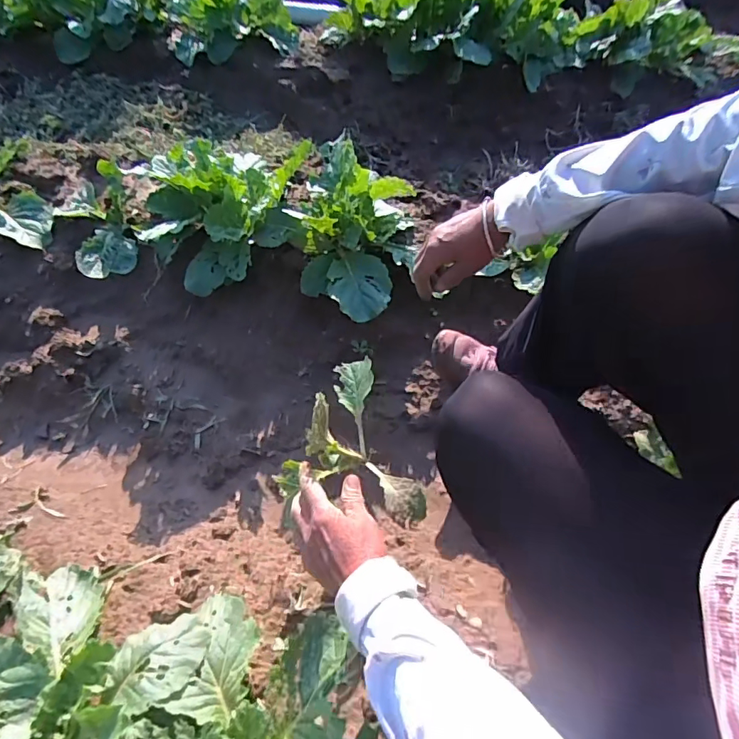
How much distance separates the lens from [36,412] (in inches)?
29.85

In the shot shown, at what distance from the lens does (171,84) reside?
109.9cm

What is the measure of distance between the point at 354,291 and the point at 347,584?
1.527ft

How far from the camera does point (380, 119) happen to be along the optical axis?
3.582ft

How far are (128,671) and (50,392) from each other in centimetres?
46.1

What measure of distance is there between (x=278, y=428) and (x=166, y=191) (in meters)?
0.45

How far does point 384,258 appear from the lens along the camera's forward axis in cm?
77.2

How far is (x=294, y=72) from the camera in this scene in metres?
1.11

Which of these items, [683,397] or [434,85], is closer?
[683,397]

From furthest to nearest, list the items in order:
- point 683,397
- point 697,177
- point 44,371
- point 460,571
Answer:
point 44,371
point 460,571
point 683,397
point 697,177

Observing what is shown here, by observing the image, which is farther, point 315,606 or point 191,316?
point 191,316

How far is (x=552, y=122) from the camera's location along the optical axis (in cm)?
101.2

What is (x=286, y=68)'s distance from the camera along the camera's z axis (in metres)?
1.11

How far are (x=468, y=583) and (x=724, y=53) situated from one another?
120.7cm

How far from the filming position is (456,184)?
98.4 centimetres

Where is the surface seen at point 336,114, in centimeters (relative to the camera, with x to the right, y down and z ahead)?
(-8.1, -60.4, 108.4)

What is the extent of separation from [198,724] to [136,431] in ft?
1.44

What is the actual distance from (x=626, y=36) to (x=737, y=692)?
1.18 metres

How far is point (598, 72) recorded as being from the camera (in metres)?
1.00

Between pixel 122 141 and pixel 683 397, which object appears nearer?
pixel 683 397

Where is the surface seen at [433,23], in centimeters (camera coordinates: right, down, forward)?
(14.1, -78.0, 103.2)

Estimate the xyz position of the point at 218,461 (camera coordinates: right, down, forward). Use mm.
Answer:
(-230, 137, 713)

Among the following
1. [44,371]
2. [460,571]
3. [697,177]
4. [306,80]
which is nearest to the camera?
[697,177]
